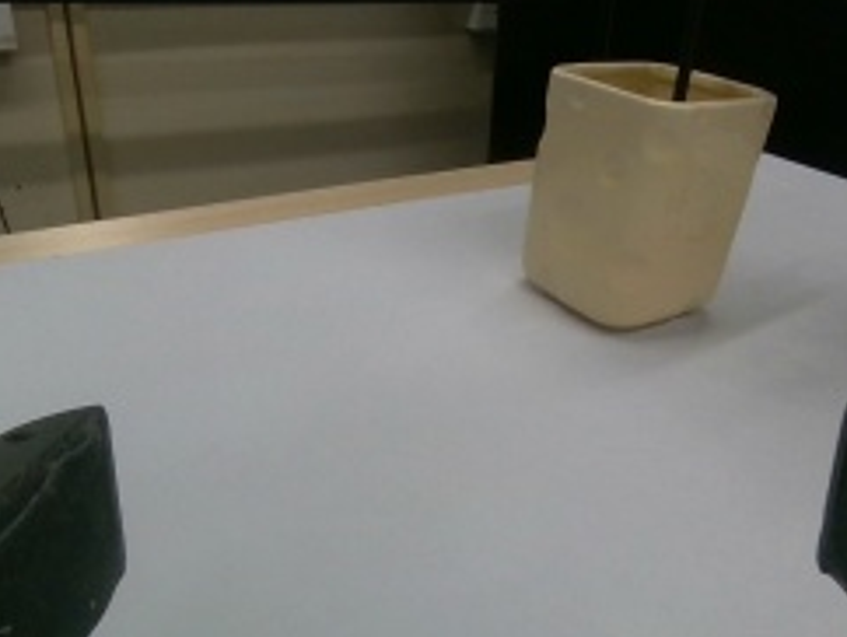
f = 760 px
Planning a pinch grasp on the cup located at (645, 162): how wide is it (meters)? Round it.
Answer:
about 0.10 m
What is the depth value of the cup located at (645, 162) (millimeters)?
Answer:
about 320 mm
